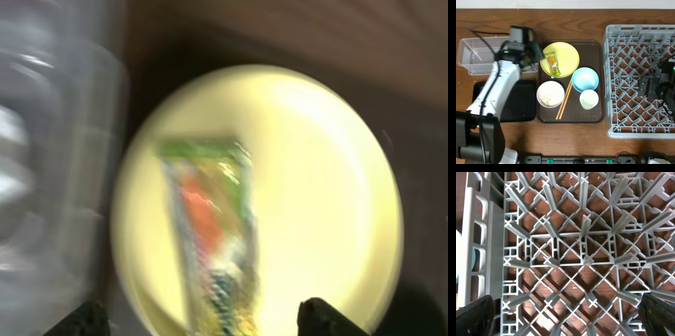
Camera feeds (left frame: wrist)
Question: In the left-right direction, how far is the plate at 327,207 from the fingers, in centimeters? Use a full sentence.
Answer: The left/right gap between the gripper fingers and the plate at 327,207 measures 8.6 cm to the right.

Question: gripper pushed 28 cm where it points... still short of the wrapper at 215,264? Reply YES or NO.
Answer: NO.

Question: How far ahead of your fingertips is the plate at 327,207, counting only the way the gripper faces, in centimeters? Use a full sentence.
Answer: The forward distance from the fingertips along the gripper's axis to the plate at 327,207 is 15.4 cm.

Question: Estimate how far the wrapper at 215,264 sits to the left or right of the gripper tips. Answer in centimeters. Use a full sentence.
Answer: Taken left-right from the claw, the wrapper at 215,264 is located 1.0 cm to the right.

